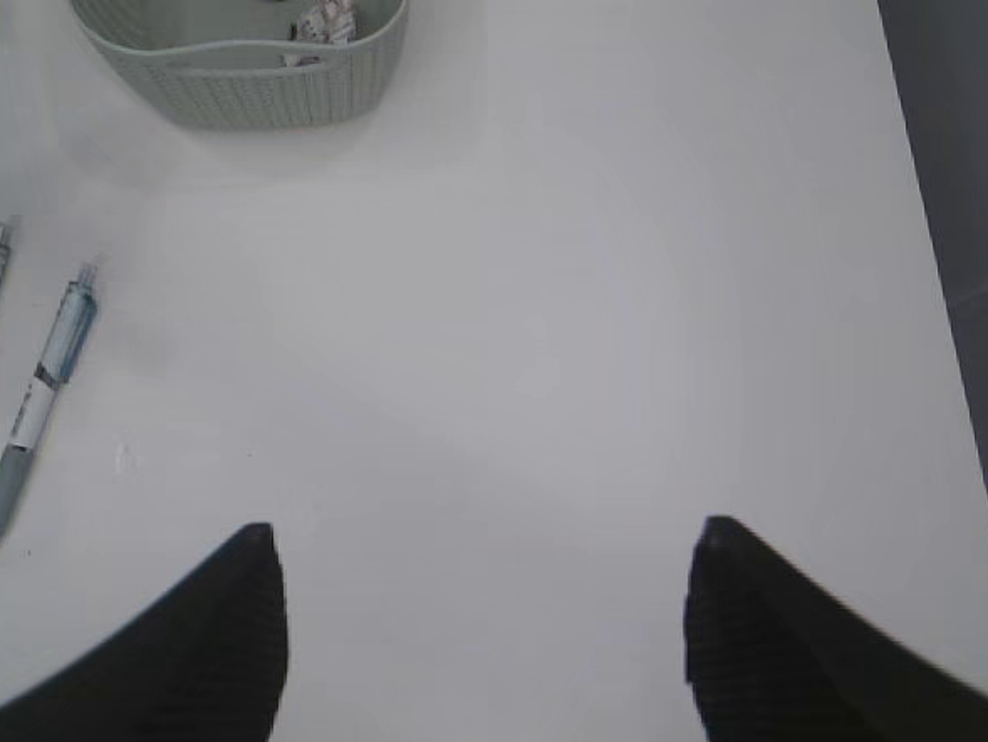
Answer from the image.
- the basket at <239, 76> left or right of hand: Left.
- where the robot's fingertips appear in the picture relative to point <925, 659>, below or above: Above.
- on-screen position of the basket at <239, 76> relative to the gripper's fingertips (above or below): Above.
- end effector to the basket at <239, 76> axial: 11.6 inches.
